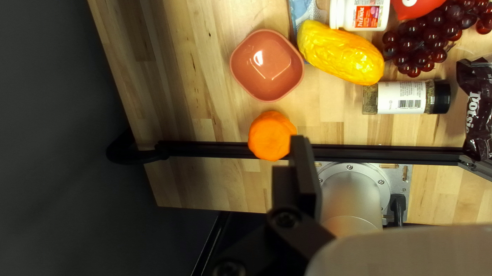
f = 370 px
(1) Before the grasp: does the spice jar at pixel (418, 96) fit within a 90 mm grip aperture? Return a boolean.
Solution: true
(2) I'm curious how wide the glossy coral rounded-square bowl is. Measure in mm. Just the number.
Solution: 93
